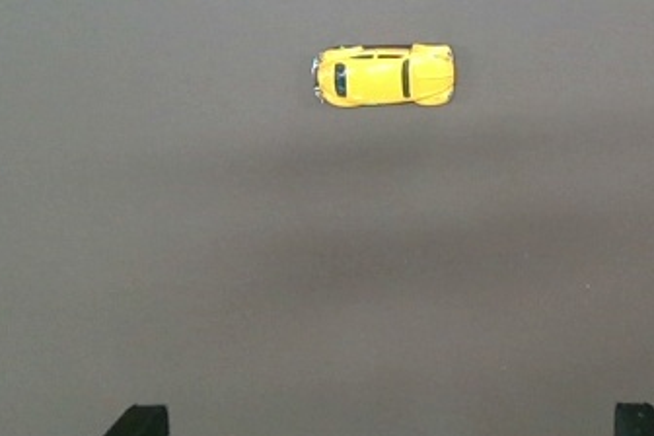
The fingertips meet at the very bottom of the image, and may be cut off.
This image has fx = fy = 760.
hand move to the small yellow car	left by 5.6 cm; up by 6.9 cm; forward by 41.4 cm
